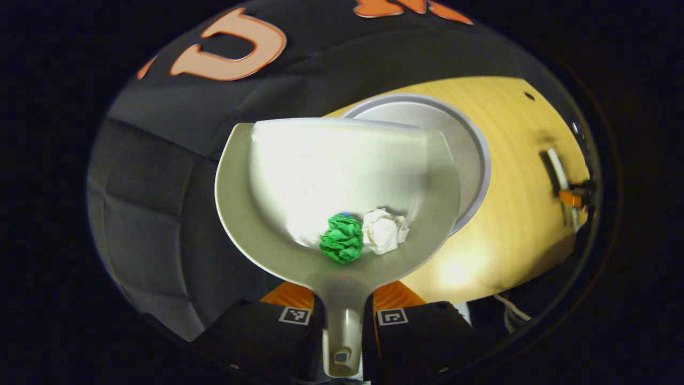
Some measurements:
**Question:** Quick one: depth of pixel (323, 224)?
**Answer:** about 0.142 m

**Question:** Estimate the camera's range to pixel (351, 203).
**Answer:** about 0.144 m

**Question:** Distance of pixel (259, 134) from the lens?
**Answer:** about 0.136 m

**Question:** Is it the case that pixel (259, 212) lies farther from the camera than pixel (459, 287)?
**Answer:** no

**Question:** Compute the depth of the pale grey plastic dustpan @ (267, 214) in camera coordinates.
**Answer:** about 0.136 m

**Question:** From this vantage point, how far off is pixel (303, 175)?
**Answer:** about 0.141 m

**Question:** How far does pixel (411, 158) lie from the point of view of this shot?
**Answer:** about 0.143 m

